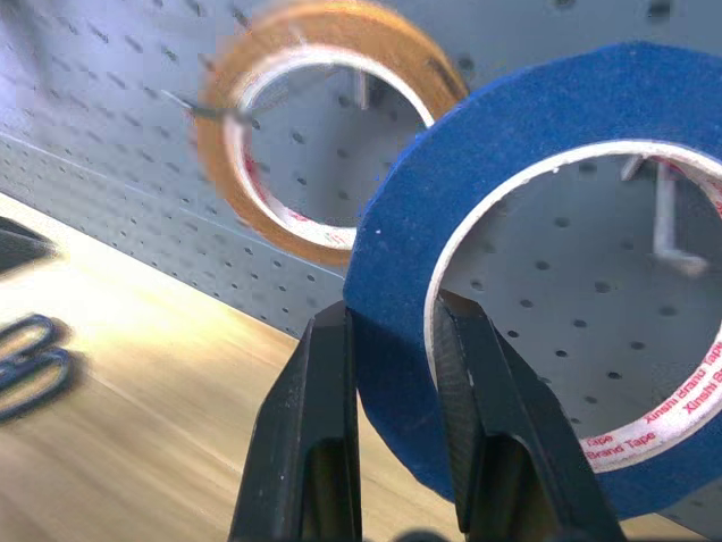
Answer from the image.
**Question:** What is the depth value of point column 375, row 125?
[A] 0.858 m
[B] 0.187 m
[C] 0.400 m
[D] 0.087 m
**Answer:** B

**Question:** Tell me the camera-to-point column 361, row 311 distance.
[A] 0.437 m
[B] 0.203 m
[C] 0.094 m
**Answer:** C

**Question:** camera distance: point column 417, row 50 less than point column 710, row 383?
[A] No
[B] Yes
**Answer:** A

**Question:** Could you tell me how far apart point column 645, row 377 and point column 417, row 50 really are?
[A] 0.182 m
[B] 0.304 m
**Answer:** A

